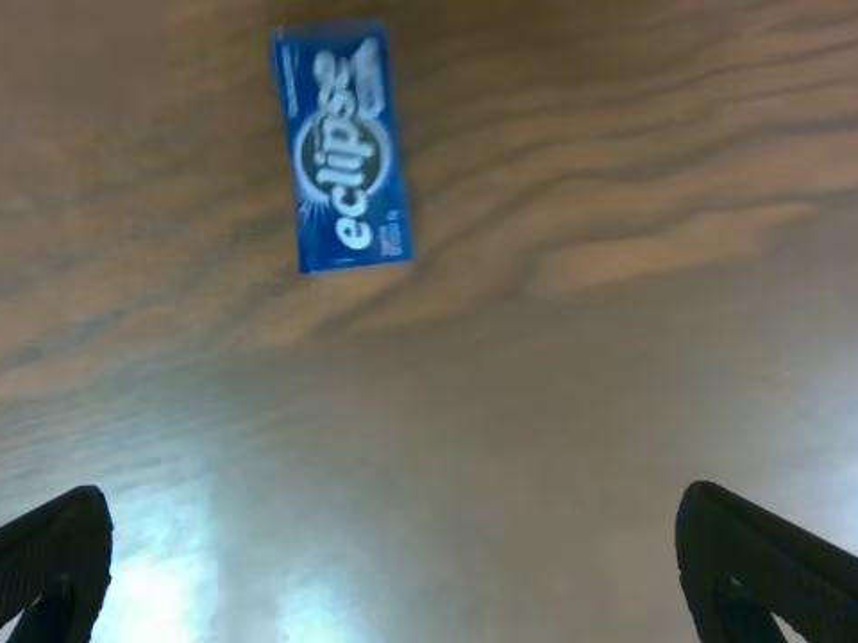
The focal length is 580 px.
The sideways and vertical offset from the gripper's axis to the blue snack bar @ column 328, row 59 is 1.8 cm to the left and 7.0 cm up.
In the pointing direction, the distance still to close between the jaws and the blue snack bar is 12.6 cm.
